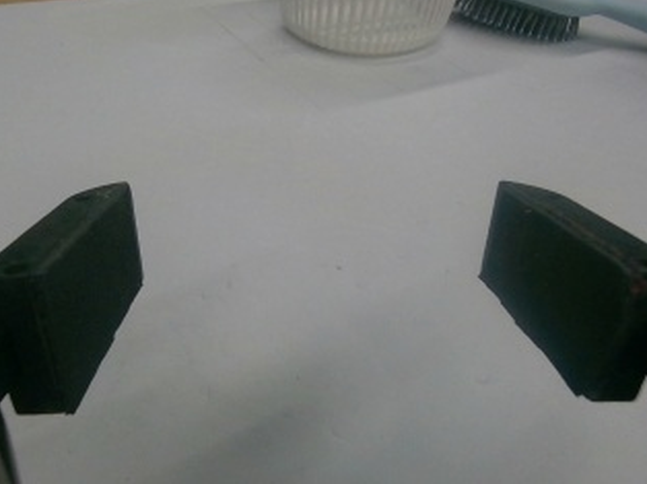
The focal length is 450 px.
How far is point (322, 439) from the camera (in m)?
0.126
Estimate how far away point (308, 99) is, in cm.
26.1
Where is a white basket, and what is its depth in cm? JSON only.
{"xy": [355, 21], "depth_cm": 28.6}
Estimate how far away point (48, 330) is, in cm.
6.8
